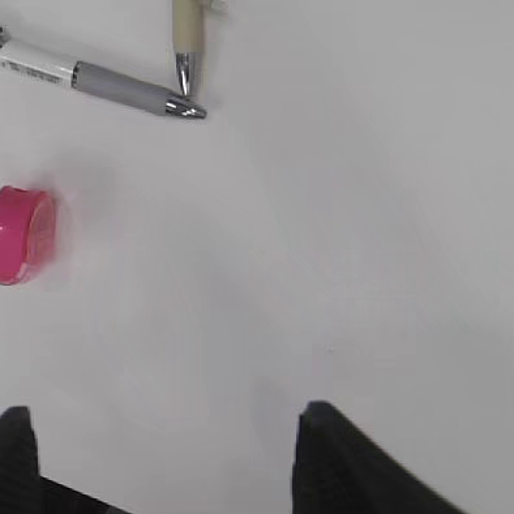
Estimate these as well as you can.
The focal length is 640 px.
how much to move the arm left or right and up or down so it lines up with the grey pen
(in cm) left: 5.1 centimetres, then up: 5.0 centimetres
Along the gripper's pointing direction, how far is the fingertip plane from the grey pen? (in cm) 18.2 centimetres
Could you work out how far sideways the hand must move to line up with the pink sharpener? (in cm) left: 5.5 centimetres
How far forward of the tool tip is the pink sharpener, along the tool axis? (in cm) 14.7 centimetres
